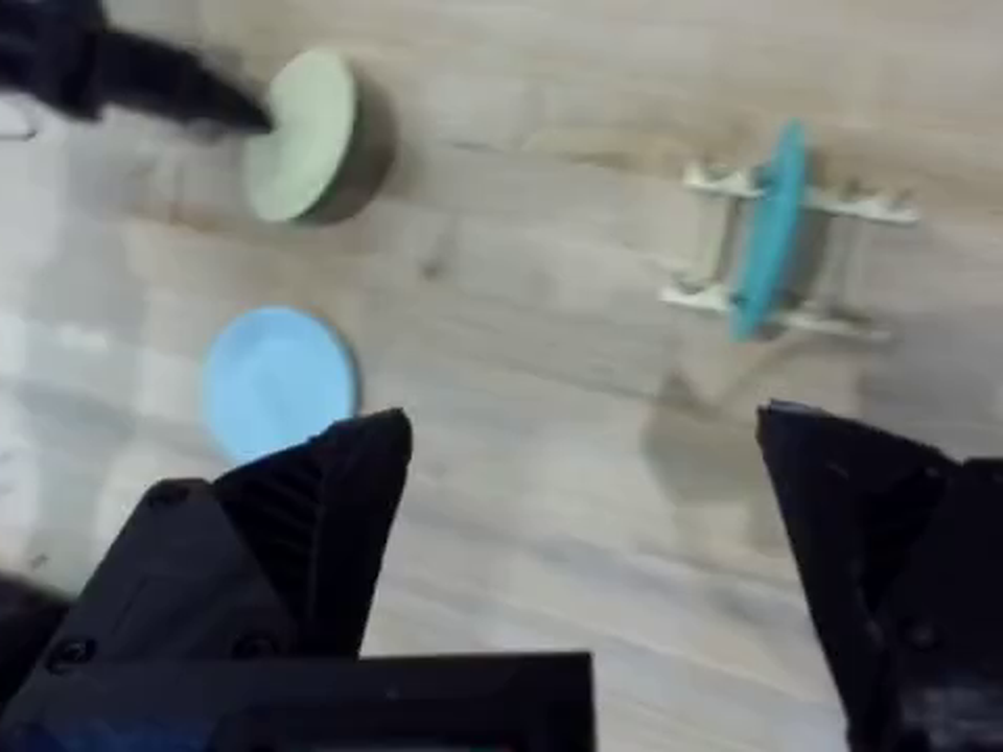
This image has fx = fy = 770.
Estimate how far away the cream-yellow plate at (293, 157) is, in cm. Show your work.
Physical size ≈ 11.5 cm
Edge pixels: (267, 219), (336, 53)
Size in the image = √((336 - 267)² + (219 - 53)²) = 180 px
Depth = focal length × physical size / size in the image = 770 × 11.5 / 180 = 49.2 cm
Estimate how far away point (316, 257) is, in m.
0.52
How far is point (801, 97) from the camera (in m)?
0.44
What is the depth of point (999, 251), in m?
0.42
